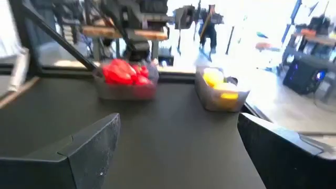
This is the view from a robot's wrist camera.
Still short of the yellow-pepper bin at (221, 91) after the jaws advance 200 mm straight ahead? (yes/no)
Yes.
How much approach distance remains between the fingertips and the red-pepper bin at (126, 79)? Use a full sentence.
In the pointing direction, the distance still to close between the jaws and the red-pepper bin at (126, 79) is 394 mm.
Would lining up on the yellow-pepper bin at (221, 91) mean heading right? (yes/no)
Yes.
